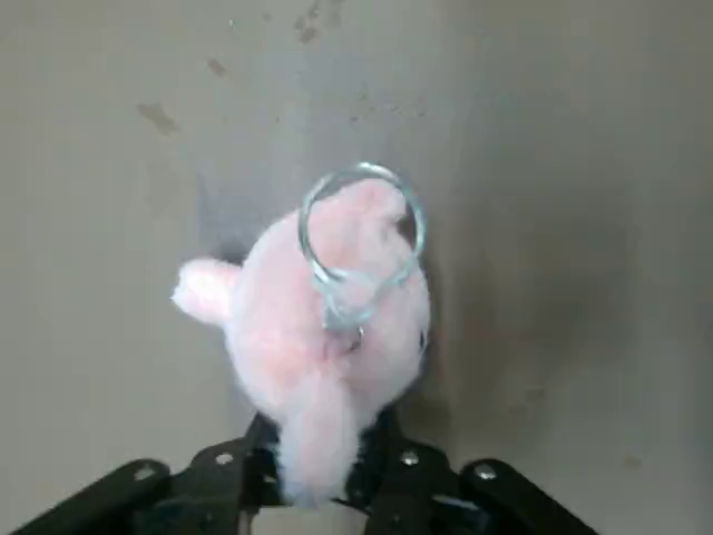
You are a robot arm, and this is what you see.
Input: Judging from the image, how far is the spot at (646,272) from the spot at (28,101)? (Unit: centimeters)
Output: It comes to 29.1 cm.
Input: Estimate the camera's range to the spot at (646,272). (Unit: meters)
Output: The camera is 0.178 m from the spot at (646,272).
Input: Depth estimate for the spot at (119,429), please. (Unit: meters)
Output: Roughly 0.212 m.
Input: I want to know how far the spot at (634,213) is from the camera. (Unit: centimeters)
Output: Its depth is about 17.7 cm.
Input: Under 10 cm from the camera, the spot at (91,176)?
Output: no
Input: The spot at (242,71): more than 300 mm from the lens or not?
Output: no
